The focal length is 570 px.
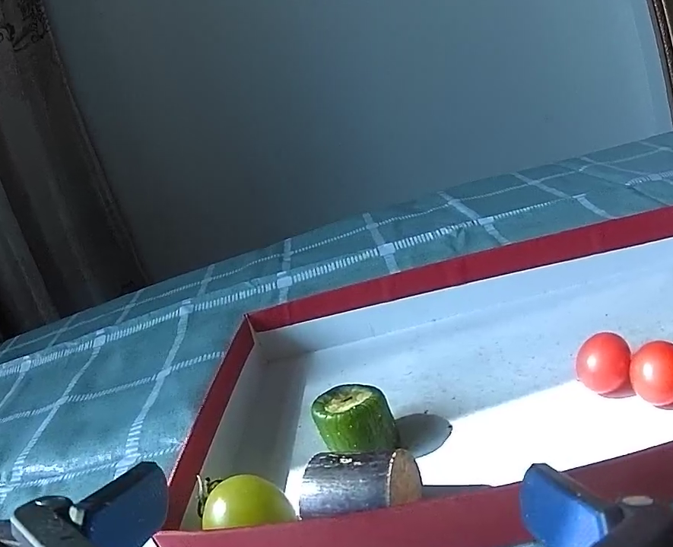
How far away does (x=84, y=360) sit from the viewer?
18.31 inches

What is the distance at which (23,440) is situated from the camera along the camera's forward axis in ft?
1.139

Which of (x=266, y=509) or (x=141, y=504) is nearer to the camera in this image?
(x=141, y=504)

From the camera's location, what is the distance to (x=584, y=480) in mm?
152

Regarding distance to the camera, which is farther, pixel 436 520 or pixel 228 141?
pixel 228 141

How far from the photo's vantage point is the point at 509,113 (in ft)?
3.499

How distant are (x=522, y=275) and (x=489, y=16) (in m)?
0.863

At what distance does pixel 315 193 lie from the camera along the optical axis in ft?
3.955

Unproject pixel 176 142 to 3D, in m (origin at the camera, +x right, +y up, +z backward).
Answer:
(-0.355, 0.296, -1.211)

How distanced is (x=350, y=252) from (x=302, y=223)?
0.754 metres

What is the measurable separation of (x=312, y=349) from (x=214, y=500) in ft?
0.543

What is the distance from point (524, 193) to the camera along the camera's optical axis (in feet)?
1.788

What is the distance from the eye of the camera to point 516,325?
0.301 metres

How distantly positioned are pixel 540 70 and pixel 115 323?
904mm

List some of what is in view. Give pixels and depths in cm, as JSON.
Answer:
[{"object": "grey wall", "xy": [345, 38], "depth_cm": 107.3}, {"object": "cucumber stub", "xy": [353, 418], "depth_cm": 22.2}, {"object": "green tomato", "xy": [247, 502], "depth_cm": 18.3}]

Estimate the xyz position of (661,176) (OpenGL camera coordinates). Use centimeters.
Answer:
(31.0, 9.9, -47.7)

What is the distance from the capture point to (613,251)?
31.8 centimetres

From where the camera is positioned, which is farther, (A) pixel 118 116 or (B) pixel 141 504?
(A) pixel 118 116
